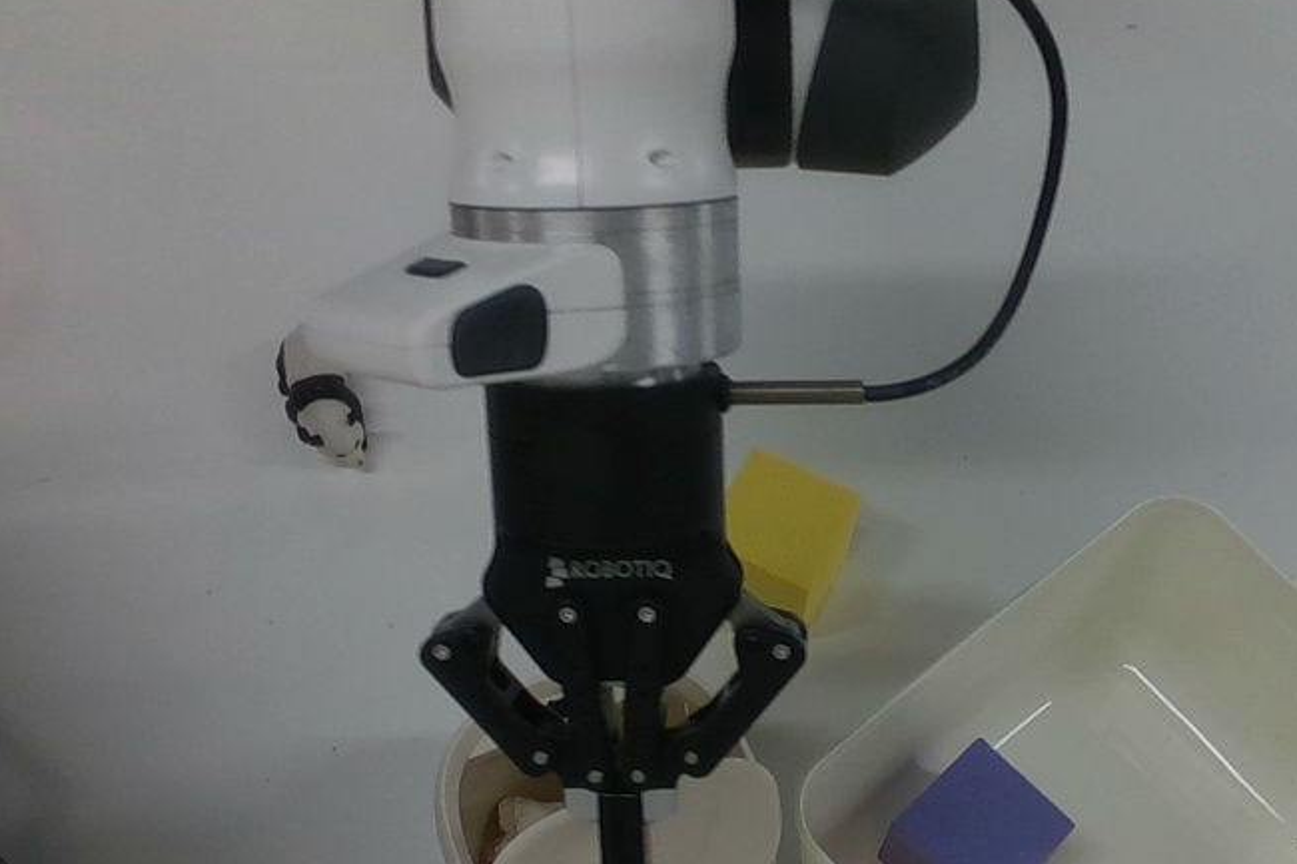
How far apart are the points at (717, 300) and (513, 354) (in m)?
0.068
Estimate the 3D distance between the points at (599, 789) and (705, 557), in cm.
8.6
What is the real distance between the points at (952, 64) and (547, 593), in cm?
21.7
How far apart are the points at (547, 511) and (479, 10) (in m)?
0.144
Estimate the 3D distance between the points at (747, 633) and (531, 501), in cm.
8.5
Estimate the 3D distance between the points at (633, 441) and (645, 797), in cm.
12.8
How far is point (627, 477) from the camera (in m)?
0.528
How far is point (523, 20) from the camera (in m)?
0.487
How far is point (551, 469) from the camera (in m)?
0.529
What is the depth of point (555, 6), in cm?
48.4
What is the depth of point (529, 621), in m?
0.569
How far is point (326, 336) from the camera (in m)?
0.509
